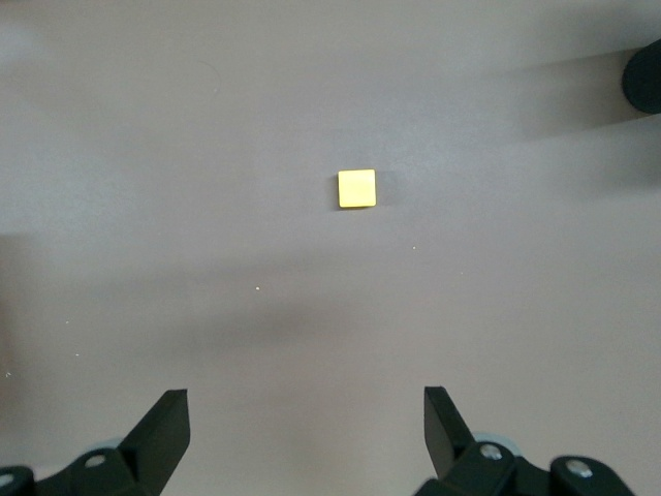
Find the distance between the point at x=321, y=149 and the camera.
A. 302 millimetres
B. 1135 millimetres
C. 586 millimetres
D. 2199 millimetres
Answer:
C
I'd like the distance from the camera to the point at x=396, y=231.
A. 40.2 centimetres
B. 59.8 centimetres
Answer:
B
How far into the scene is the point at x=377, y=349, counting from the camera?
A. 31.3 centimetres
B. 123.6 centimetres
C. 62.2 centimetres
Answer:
C
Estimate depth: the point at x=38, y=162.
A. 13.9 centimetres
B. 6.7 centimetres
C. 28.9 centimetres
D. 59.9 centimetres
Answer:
D
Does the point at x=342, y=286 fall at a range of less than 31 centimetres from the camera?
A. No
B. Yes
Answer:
A
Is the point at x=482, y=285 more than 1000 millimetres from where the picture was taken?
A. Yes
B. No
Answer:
B
